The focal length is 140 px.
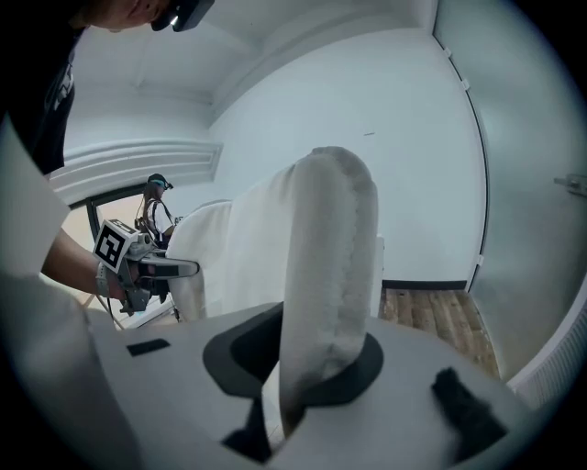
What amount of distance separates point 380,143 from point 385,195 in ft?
1.429

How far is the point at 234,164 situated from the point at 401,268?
2473 millimetres

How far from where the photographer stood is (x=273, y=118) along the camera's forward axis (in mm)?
1310

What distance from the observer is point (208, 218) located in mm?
211

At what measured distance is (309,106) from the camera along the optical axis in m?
1.073

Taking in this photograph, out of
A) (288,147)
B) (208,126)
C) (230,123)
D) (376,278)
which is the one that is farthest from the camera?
(208,126)

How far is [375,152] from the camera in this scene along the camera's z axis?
0.944 meters

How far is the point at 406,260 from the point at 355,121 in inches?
51.66

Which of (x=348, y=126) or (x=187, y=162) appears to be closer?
(x=348, y=126)

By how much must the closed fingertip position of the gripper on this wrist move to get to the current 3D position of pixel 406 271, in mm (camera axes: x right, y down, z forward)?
(1068, 296, 977)

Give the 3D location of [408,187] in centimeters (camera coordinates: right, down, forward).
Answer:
(90.3, -37.3, 88.8)

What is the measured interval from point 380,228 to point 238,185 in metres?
1.928

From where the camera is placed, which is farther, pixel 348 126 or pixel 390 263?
pixel 390 263

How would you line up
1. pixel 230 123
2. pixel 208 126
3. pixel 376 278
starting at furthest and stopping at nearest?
pixel 208 126
pixel 230 123
pixel 376 278

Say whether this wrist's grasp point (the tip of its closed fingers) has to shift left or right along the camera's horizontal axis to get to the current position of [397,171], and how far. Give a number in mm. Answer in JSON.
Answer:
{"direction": "right", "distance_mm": 823}

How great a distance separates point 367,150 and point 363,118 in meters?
0.283

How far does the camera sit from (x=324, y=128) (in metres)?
1.089

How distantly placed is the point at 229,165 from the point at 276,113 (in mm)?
1075

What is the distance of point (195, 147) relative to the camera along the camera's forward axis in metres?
1.580

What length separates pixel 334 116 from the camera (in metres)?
1.003

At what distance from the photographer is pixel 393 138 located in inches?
32.63

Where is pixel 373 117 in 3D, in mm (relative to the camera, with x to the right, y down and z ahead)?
(648, -962, 847)

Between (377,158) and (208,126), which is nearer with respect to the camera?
(377,158)

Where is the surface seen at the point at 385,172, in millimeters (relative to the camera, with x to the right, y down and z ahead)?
(736, -508, 952)

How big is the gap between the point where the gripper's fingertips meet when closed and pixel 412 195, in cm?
127.7

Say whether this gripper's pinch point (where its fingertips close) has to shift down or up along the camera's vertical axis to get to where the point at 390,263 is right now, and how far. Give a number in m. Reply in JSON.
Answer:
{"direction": "down", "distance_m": 0.227}

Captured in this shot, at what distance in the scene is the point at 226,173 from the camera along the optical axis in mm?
2006
